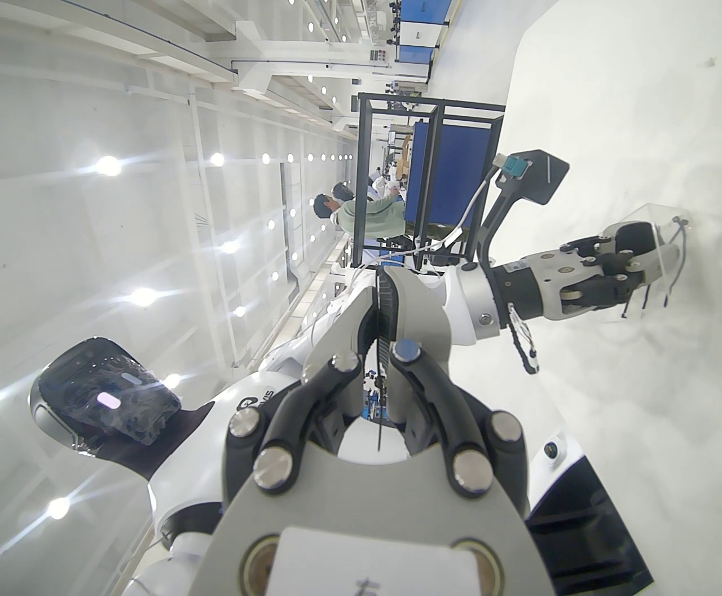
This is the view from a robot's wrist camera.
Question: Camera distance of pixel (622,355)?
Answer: 274 mm

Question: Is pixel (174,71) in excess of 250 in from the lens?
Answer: nope

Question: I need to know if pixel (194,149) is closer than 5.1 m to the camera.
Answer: yep

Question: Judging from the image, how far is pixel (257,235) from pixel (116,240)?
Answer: 2576 mm

